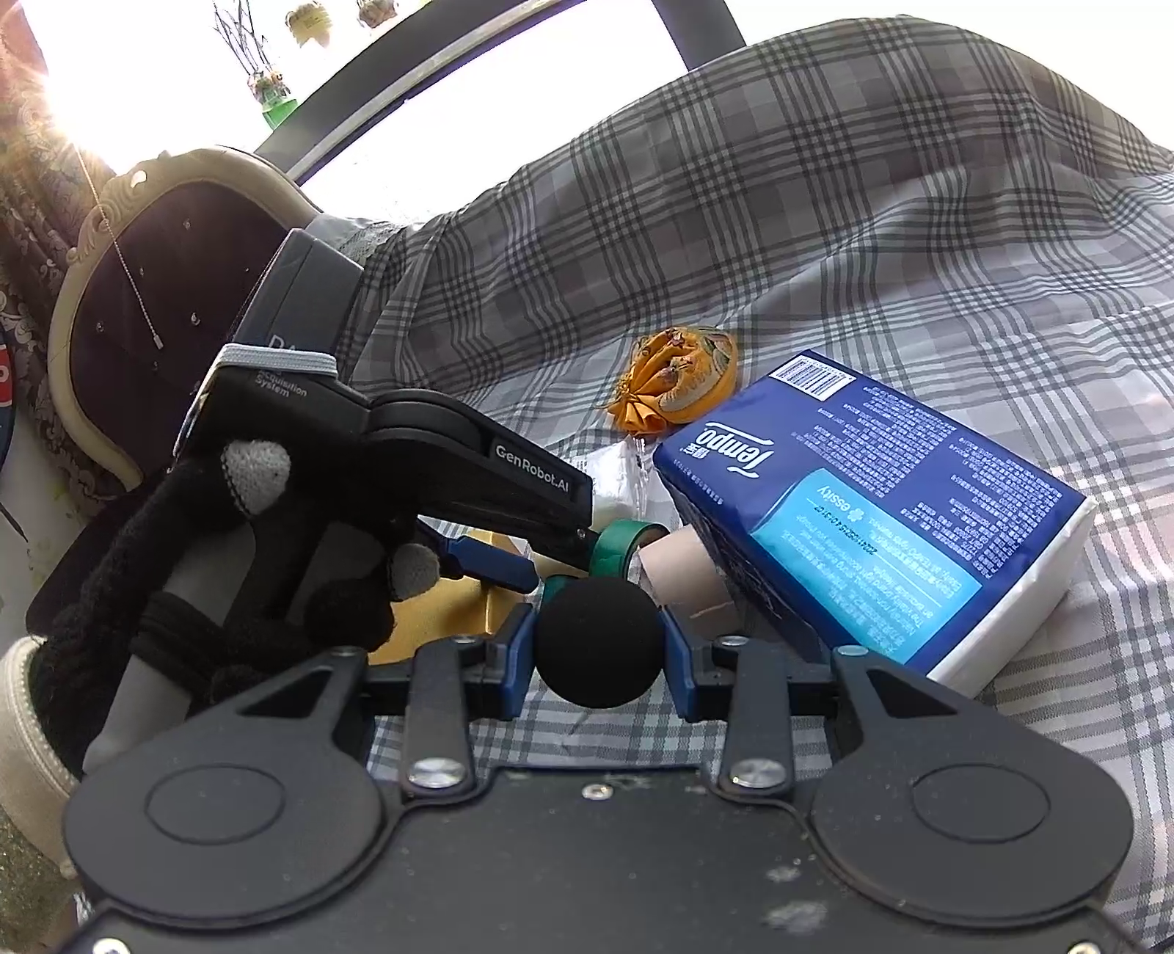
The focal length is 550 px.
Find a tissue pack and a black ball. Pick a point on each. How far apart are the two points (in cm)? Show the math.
Tissue pack: at (862, 514), depth: about 16.7 cm
Black ball: at (601, 630), depth: about 11.2 cm
Difference across the image: about 8.9 cm
Depth difference = 16.7 - 11.2 = 5.5 cm
Straight-line distance = sqrt(difference across the image^2 + depth difference^2) = sqrt(8.9^2 + 5.5^2) = 10.5 cm
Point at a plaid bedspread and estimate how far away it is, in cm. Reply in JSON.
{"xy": [902, 200], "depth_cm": 34.9}
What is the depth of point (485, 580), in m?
0.27
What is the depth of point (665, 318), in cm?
47.6
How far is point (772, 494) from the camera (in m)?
0.19
